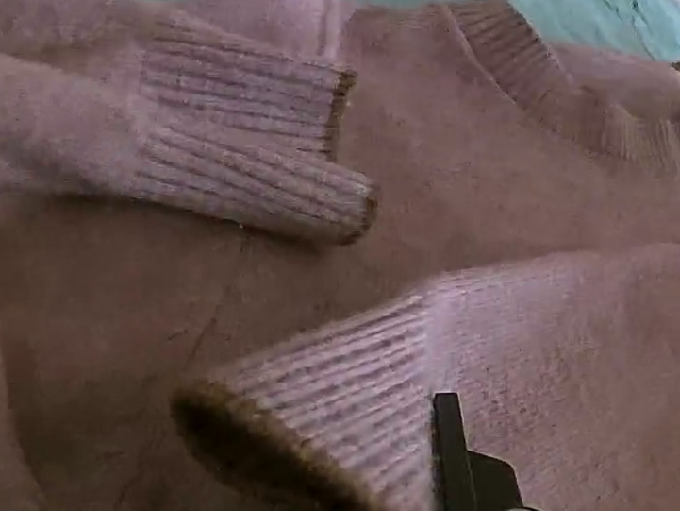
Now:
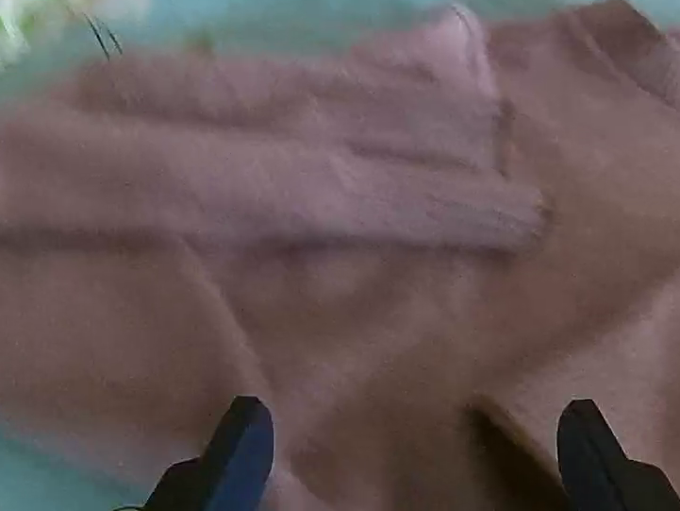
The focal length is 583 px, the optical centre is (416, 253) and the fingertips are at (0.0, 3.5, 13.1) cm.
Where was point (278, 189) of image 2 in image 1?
[62, 129]
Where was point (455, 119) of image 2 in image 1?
[287, 86]
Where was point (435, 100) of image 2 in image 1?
[269, 62]
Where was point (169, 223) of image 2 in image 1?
out of view
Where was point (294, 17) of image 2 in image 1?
out of view
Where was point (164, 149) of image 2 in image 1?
out of view
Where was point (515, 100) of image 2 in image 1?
[366, 83]
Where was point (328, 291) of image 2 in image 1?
[106, 260]
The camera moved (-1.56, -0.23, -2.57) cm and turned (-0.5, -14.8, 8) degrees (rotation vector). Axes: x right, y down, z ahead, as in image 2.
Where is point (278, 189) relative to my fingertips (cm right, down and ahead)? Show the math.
In image 1: (62, 129)
Lens distortion: too large to triangulate
Depth by eye ~ 17.2 cm
Right of the camera = (x - centre x) * depth / focal length = (278 - 416) * 17.2 / 583 = -4.1 cm
Down from the camera = (y - centre y) * depth / focal length = (189 - 253) * 17.2 / 583 = -1.9 cm
From the fingertips = (right, down, depth) - fingertips = (-4.1, -1.9, 17.2) - (0.0, 3.5, 13.1) = (-4.1, -5.4, 4.1) cm
Between the fingers? no
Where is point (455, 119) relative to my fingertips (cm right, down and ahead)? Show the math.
In image 1: (287, 86)
Lens distortion: too large to triangulate
Depth by eye ~ 21.0 cm
Right of the camera = (x - centre x) * depth / focal length = (455 - 416) * 21.0 / 583 = 1.4 cm
Down from the camera = (y - centre y) * depth / focal length = (119 - 253) * 21.0 / 583 = -4.8 cm
From the fingertips = (right, down, depth) - fingertips = (1.4, -4.8, 21.0) - (0.0, 3.5, 13.1) = (1.4, -8.3, 7.9) cm
Between the fingers? no
